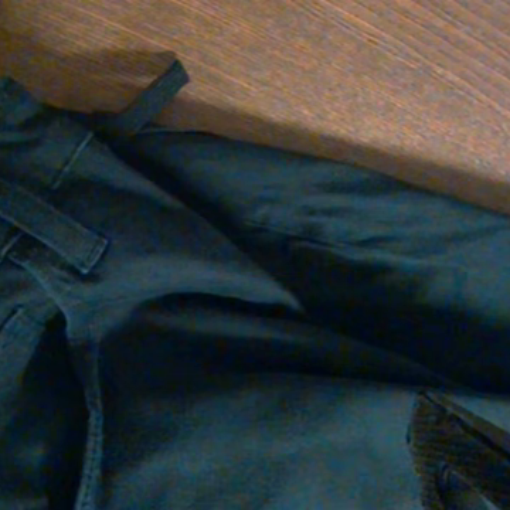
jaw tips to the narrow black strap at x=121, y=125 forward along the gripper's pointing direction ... 162 mm
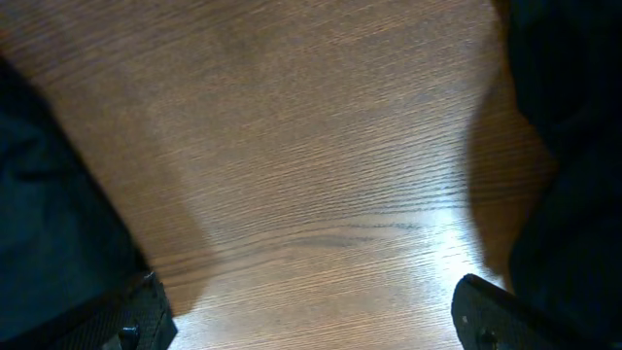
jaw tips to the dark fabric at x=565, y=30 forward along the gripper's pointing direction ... 108 mm
